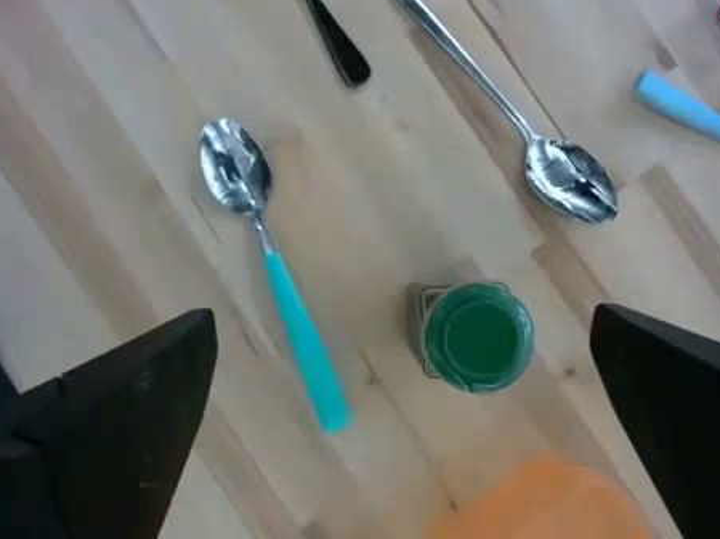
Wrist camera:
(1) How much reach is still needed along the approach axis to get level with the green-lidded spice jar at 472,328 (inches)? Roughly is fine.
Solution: Something like 4 in.
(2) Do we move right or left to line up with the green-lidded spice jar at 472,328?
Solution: Right, no doubt.
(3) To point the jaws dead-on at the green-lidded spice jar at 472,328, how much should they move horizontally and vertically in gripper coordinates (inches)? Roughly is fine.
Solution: Move 1 in to the right and 2 in down.
